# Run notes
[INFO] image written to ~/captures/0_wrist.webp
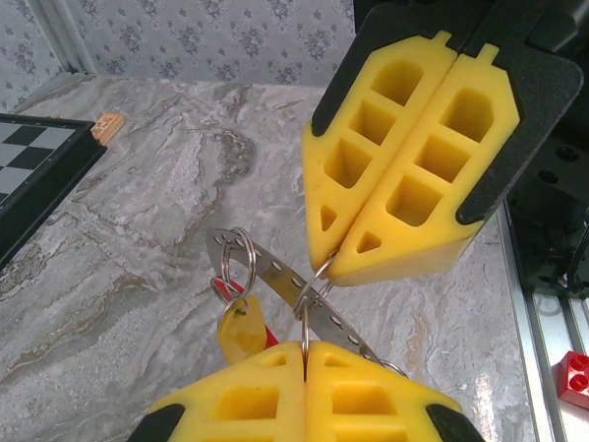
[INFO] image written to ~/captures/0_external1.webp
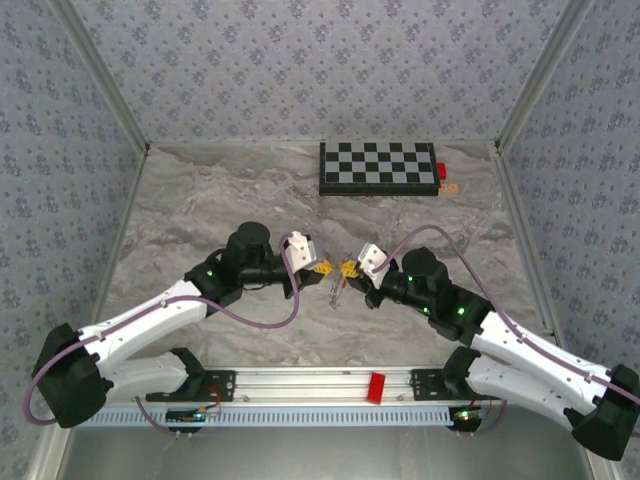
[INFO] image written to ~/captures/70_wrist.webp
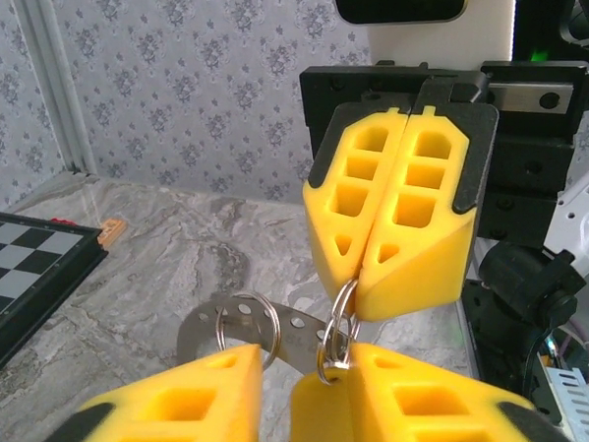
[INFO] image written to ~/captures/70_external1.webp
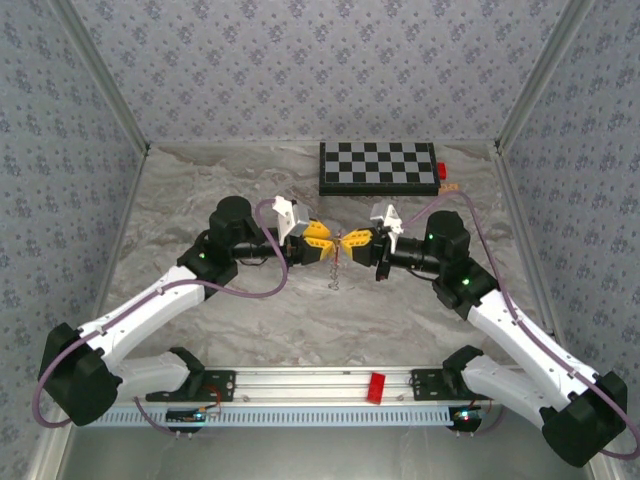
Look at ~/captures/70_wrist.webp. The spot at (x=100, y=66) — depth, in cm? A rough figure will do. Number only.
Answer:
70
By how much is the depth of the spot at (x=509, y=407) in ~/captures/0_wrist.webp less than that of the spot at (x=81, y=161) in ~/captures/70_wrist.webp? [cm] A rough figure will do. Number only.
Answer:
53
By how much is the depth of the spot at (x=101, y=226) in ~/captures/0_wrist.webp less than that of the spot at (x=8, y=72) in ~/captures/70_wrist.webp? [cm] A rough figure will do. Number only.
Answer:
21
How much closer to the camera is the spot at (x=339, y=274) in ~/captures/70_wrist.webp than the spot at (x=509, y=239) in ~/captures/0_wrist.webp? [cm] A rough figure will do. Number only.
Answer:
28
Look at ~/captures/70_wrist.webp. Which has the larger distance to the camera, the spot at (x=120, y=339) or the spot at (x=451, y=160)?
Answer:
spot at (x=120, y=339)
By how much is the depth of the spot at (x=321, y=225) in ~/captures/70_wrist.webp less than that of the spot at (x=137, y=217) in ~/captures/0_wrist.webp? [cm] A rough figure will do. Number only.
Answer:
33
